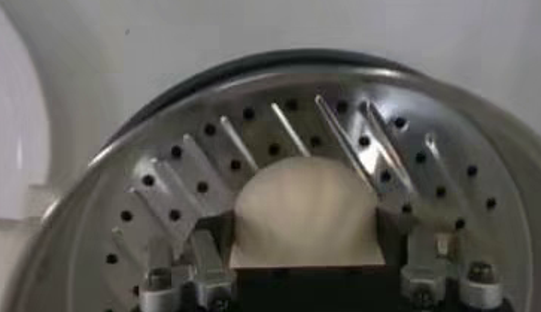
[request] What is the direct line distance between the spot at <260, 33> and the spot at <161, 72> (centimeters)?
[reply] 8.8
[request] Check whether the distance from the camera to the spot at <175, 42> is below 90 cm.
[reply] Yes.
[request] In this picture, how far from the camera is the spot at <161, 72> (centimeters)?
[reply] 41.1
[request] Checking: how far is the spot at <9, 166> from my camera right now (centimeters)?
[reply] 42.1
